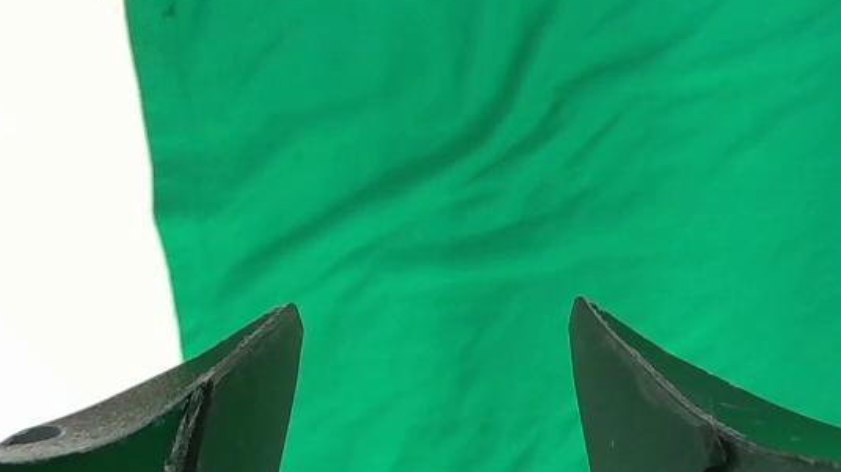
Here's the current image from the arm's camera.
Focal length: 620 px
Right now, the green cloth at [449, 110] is 16.3 cm from the gripper tips.
